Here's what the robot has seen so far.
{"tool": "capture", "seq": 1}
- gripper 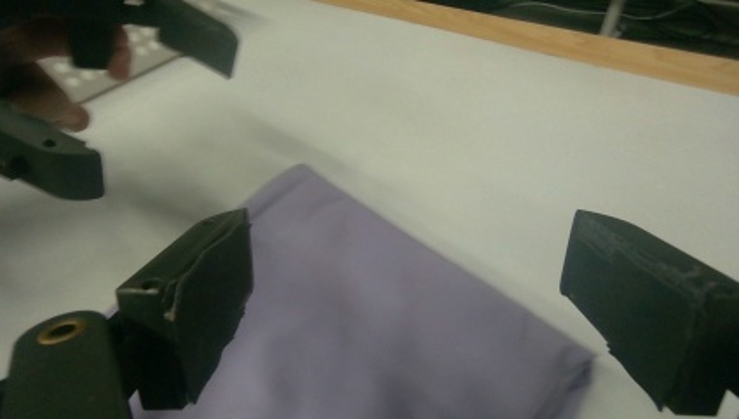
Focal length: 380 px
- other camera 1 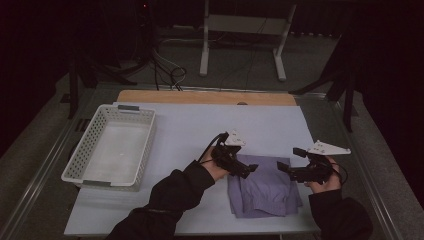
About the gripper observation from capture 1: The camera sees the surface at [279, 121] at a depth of 34.0 centimeters.
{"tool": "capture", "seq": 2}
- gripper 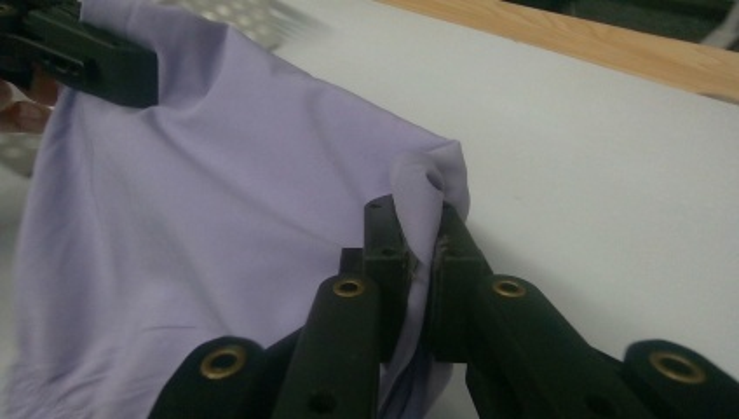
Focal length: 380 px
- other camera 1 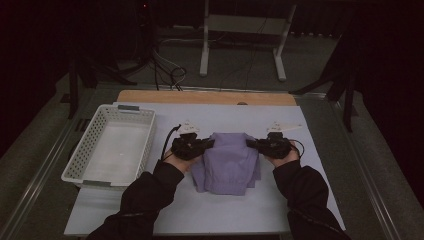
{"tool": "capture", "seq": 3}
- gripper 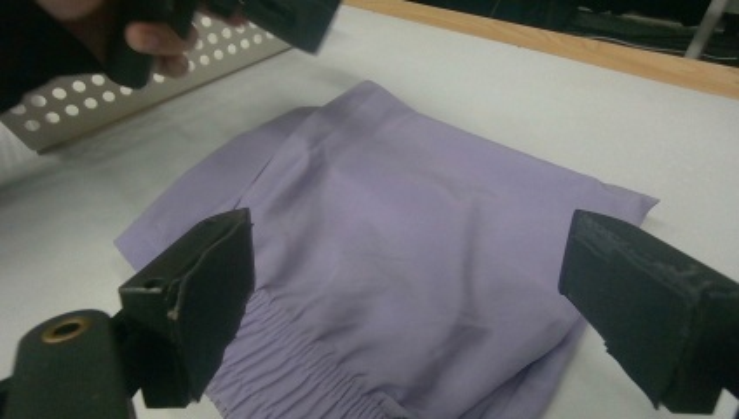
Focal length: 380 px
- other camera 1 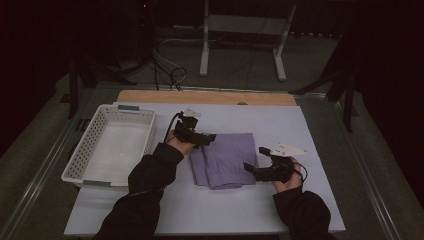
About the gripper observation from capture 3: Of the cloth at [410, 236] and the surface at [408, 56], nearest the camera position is the cloth at [410, 236].
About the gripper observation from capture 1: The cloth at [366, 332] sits 20.5 centimeters from the camera.
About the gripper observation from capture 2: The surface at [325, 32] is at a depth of 40.1 centimeters.
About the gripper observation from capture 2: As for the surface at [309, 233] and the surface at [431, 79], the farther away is the surface at [431, 79].
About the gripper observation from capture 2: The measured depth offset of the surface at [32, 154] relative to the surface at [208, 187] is 17.9 centimeters.
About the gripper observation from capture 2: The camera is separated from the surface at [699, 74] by 29.5 centimeters.
